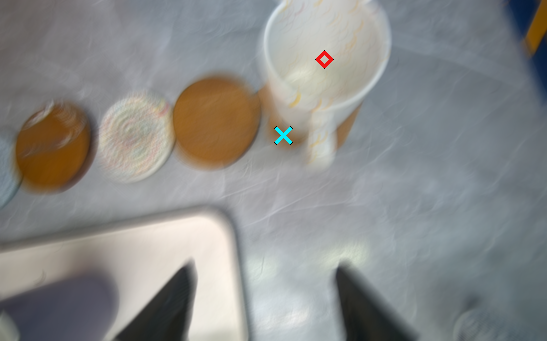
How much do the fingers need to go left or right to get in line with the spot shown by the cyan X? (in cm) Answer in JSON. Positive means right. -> {"right_cm": 2.3}
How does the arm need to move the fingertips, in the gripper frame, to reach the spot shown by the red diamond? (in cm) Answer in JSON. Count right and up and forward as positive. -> {"right_cm": 6.5, "up_cm": 9.0, "forward_cm": 17.3}
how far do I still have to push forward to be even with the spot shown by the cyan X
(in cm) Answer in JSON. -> {"result_cm": 15.7}
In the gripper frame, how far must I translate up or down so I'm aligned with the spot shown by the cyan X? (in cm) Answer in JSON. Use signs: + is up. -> {"up_cm": 1.4}
